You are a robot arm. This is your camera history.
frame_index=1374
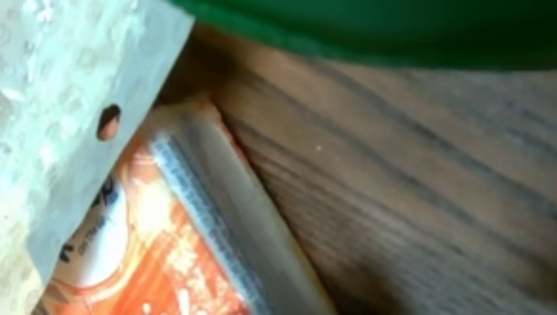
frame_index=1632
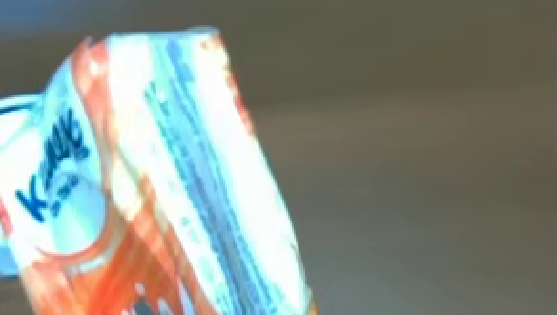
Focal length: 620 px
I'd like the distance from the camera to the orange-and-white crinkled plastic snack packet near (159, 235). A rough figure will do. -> Around 89 mm
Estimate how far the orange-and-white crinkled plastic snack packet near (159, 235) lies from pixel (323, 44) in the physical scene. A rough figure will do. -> Around 449 mm
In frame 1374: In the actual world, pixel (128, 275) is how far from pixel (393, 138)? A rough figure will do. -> Around 59 mm
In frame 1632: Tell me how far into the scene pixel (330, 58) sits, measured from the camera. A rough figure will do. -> Around 536 mm
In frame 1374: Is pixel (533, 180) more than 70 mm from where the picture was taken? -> Yes
